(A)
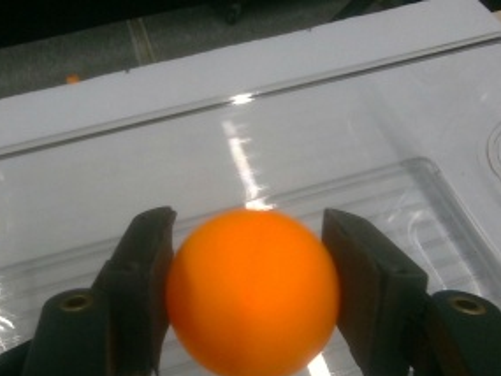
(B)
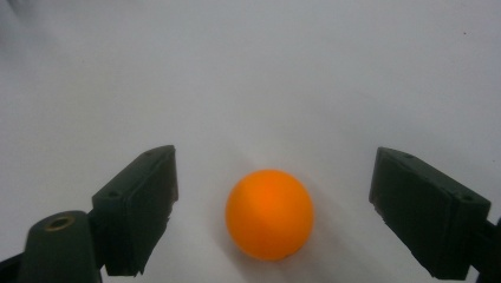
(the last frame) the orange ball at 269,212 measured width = 4.0 centimeters
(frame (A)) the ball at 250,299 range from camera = 7.6 centimeters
